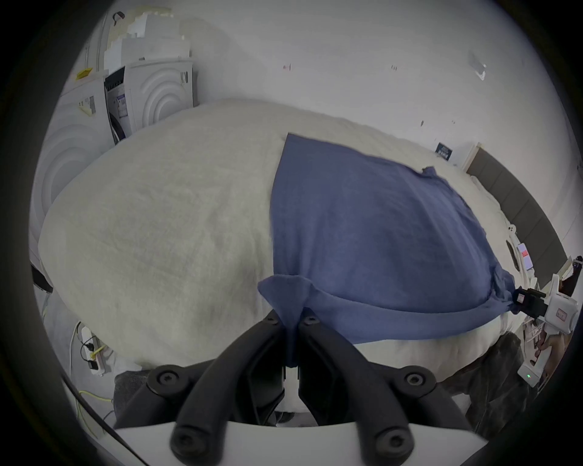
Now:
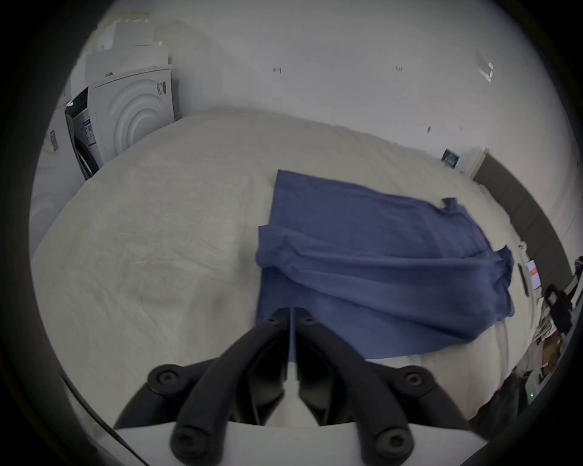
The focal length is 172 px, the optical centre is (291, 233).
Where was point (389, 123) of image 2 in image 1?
[385, 117]
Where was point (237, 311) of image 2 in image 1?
[257, 187]
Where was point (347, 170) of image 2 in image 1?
[338, 139]
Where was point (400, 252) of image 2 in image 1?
[372, 179]
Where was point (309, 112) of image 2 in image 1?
[314, 105]
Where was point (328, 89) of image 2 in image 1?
[331, 85]
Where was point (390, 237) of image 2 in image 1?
[365, 171]
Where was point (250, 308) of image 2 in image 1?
[266, 186]
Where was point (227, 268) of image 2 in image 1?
[252, 170]
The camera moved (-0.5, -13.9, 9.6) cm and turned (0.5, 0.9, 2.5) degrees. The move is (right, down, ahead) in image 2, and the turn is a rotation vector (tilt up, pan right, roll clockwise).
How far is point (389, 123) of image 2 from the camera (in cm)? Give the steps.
Match in image 1: (385, 117)
Lens distortion: too large to triangulate
Depth by eye ≈ 78.3 cm
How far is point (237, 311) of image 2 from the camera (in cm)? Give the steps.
Match in image 1: (257, 187)
Lens distortion: too large to triangulate
Depth by eye ≈ 15.0 cm
